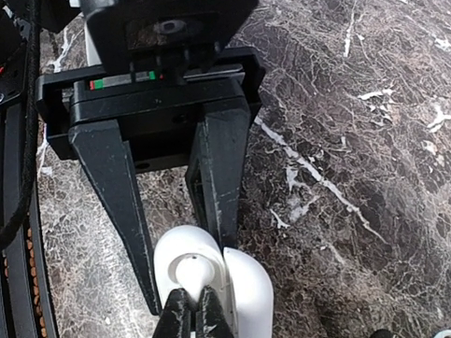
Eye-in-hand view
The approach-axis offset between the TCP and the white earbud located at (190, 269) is 0.006 m.
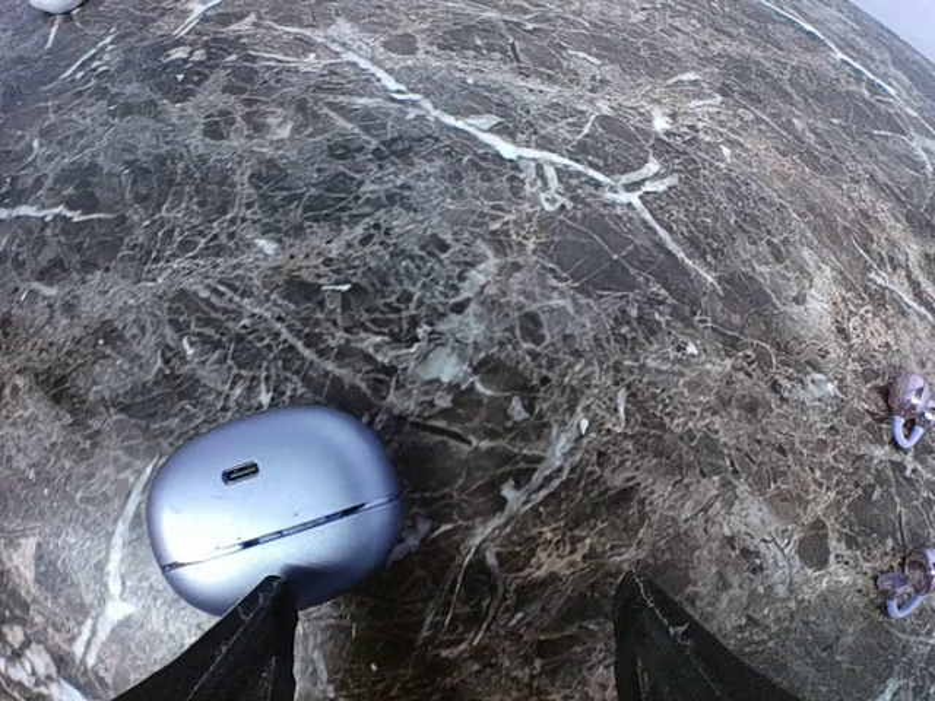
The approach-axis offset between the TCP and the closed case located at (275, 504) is 0.013 m.
